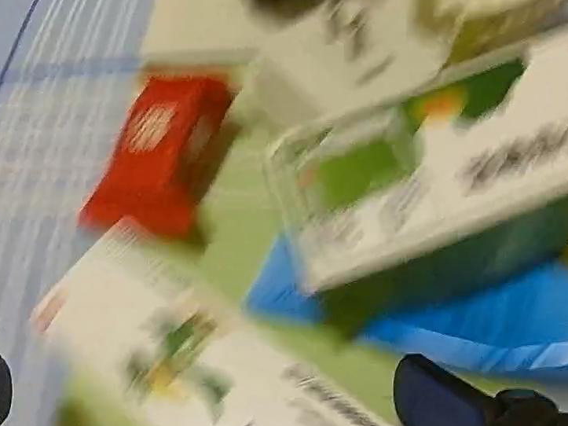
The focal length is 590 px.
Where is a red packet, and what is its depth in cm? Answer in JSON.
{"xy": [165, 142], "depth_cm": 20.1}
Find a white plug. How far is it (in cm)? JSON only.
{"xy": [338, 56], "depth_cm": 20.4}
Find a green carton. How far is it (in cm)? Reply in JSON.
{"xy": [479, 166], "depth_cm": 14.2}
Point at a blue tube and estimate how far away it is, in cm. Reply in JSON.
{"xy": [479, 323], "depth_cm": 15.2}
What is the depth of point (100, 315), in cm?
16.4
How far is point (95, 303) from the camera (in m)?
0.167
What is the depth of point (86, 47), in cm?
27.3
